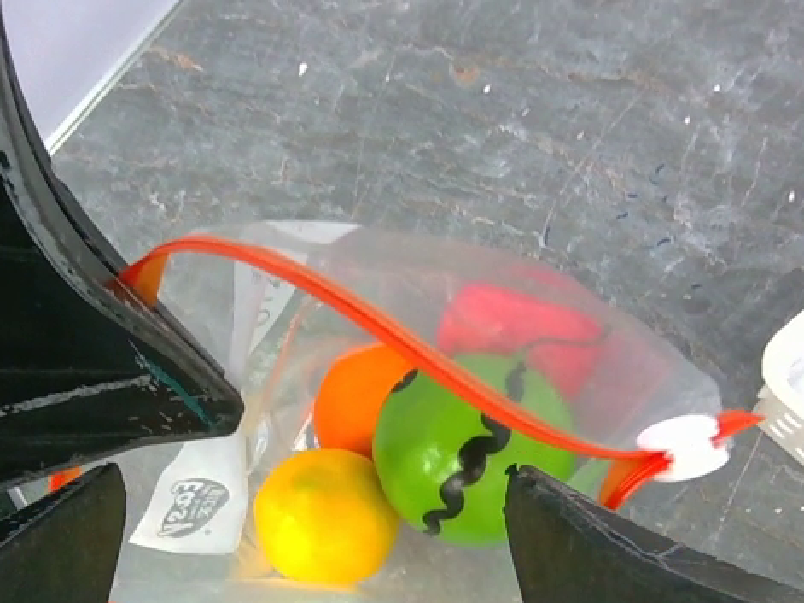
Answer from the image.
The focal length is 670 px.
The basket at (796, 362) is how far from the camera? Give it in centimetres. Roughly is fine.

27

distance from fingertips to the yellow fruit at (326, 520)? Give it in centimetres. Roughly is fine.

15

Relative to my fingertips, how far to the side is the basket? Give it in centimetres. Roughly is fine. Positive means right.

20

